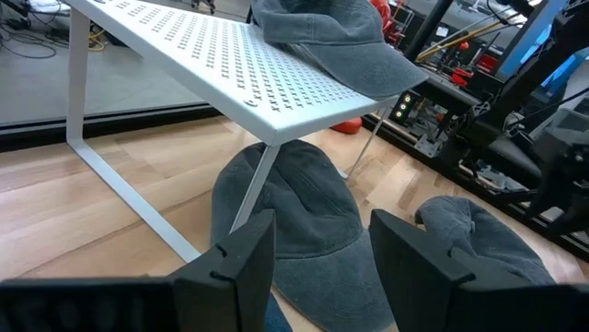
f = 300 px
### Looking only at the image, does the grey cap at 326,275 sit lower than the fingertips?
yes

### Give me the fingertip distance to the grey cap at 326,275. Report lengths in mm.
161 millimetres

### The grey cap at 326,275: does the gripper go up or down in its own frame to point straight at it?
down

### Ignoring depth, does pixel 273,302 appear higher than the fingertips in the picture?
no

